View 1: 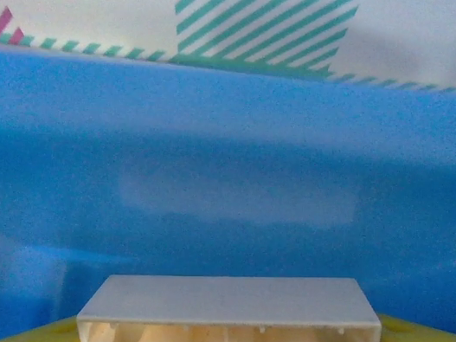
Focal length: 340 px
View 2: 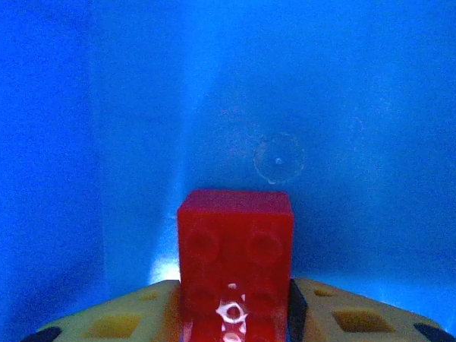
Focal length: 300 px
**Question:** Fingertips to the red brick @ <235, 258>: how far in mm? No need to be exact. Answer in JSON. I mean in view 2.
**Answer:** {"value_mm": 19}

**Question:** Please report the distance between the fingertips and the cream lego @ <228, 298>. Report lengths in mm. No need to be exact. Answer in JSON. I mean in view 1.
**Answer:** {"value_mm": 15}

